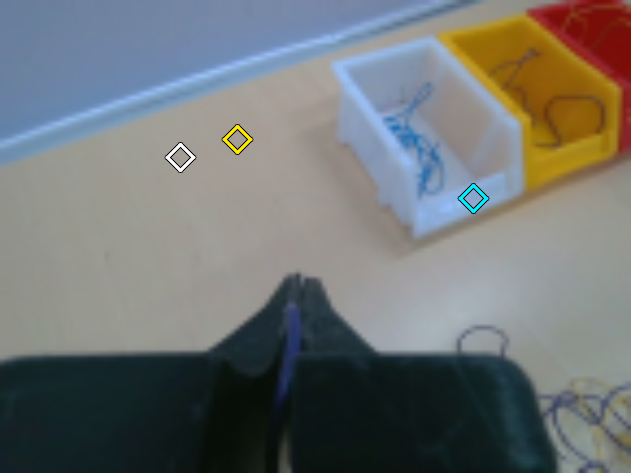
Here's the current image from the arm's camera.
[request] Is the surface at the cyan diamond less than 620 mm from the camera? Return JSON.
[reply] {"result": true}
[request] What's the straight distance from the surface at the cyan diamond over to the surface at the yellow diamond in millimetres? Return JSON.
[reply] {"result_mm": 251}
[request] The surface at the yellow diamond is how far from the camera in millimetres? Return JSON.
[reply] {"result_mm": 420}
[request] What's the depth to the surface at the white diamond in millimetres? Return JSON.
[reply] {"result_mm": 405}
